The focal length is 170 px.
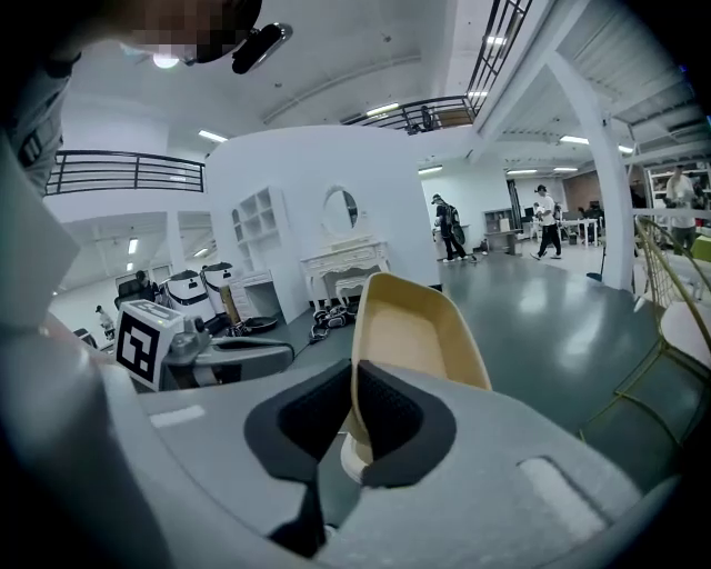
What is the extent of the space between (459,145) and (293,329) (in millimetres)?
4362

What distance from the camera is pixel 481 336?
97.5cm

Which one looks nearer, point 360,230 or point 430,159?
point 360,230

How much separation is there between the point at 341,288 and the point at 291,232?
116.8 cm

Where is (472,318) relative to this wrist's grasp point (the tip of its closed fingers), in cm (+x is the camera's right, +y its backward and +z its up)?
(98.5, -110.7, -27.7)

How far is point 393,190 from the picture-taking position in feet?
5.872

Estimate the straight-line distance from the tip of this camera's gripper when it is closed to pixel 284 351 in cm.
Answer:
9.9

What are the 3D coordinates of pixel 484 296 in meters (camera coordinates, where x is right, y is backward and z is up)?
(1.355, -1.496, -0.183)

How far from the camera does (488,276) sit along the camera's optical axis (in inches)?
78.10

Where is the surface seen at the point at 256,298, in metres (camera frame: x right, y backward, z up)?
(-1.459, -2.262, -0.290)

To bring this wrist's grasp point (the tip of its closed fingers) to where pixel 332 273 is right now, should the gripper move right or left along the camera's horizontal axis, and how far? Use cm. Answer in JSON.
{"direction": "left", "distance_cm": 28.8}

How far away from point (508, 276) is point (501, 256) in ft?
4.551

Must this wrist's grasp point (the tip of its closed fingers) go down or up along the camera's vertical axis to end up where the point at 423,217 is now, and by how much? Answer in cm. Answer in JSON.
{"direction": "up", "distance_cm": 75.6}

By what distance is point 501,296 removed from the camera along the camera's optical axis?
4.503 feet

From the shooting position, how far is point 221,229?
2.717 m

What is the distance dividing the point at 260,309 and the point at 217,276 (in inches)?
40.25

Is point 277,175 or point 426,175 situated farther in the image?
point 426,175

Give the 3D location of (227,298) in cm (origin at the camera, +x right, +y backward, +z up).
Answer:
(-200.5, -225.7, -30.9)

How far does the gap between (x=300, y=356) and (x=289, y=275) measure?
4.086ft

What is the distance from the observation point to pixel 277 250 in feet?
7.874

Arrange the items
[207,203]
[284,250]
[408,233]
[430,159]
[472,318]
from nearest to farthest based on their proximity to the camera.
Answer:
[472,318], [408,233], [284,250], [207,203], [430,159]

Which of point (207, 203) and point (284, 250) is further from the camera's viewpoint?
point (207, 203)

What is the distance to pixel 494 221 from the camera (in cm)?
338.3

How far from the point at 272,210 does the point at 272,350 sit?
2381mm

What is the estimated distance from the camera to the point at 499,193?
10.503ft

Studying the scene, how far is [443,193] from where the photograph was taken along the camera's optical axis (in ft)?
12.001

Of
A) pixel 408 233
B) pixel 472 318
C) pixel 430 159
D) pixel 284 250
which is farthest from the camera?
pixel 430 159
